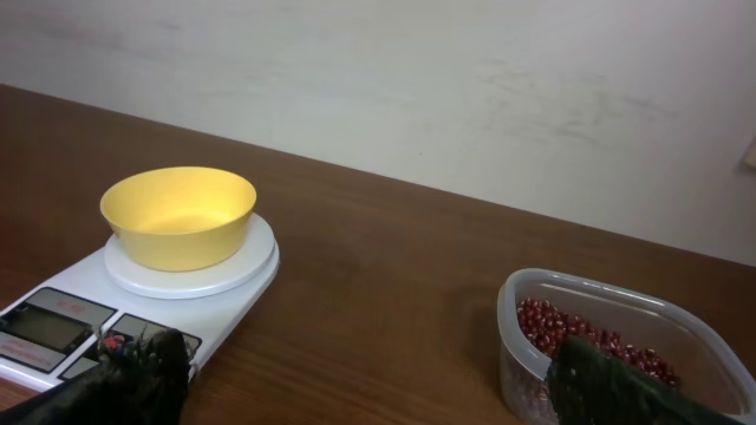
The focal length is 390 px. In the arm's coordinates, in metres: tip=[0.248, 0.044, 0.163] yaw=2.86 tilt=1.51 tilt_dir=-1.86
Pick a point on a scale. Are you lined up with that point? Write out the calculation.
Scale: at (119, 296)
Going straight down, the gripper lands: below the picture
Gap right in the picture ≈ -0.182 m
Gap up in the picture ≈ 0.163 m
Picture right, in the arm's axes = (cos(yaw), sin(yaw)) = (cos(2.86), sin(2.86)) = (-0.961, 0.278)
Picture up, in the arm's axes = (-sin(yaw), cos(yaw)) = (-0.278, -0.961)
Move = gap right × picture right + gap up × picture up = -0.182 × (-0.961, 0.278) + 0.163 × (-0.278, -0.961) = (0.130, -0.207) m
New position = tip + move = (0.248, 0.044) + (0.130, -0.207) = (0.378, -0.163) m
Distance to move = √(0.130² + (-0.207)²) = 0.244 m
Lined up (within 0.02 m)? 0.244 ≥ 0.02, so no
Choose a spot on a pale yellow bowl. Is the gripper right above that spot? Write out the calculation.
Pale yellow bowl: at (177, 210)
Going straight down, the gripper lands: below the picture
Gap right in the picture ≈ -0.178 m
Gap up in the picture ≈ 0.259 m
Picture right, in the arm's axes = (cos(yaw), sin(yaw)) = (cos(2.86), sin(2.86)) = (-0.961, 0.278)
Picture up, in the arm's axes = (-sin(yaw), cos(yaw)) = (-0.278, -0.961)
Move = gap right × picture right + gap up × picture up = -0.178 × (-0.961, 0.278) + 0.259 × (-0.278, -0.961) = (0.099, -0.298) m
New position = tip + move = (0.248, 0.044) + (0.099, -0.298) = (0.347, -0.254) m
Distance to move = √(0.099² + (-0.298)²) = 0.314 m
Lined up (within 0.02 m)? 0.314 ≥ 0.02, so no
